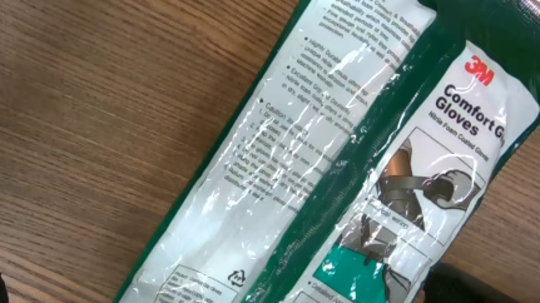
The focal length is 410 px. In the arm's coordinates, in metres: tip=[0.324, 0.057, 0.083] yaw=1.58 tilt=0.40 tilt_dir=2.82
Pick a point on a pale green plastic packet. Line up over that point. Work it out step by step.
Pale green plastic packet: at (412, 78)
Going straight down, the gripper lands at: (189, 205)
Offset right in the image ≈ 0.103 m
Offset up in the image ≈ 0.057 m
Image right, in the arm's axes = (cos(yaw), sin(yaw)) = (cos(1.58), sin(1.58)) = (-0.009, 1.000)
Image up, in the arm's axes = (-sin(yaw), cos(yaw)) = (-1.000, -0.009)
Move = offset right × image right + offset up × image up = 0.103 × (-0.009, 1.000) + 0.057 × (-1.000, -0.009) = (-0.058, 0.102) m
New position = tip + move = (0.324, 0.057) + (-0.058, 0.102) = (0.266, 0.159) m
Length of the move = √((-0.058)² + 0.102²) = 0.117 m
Lined up already (within 0.02 m)? 0.117 ≥ 0.02, so no
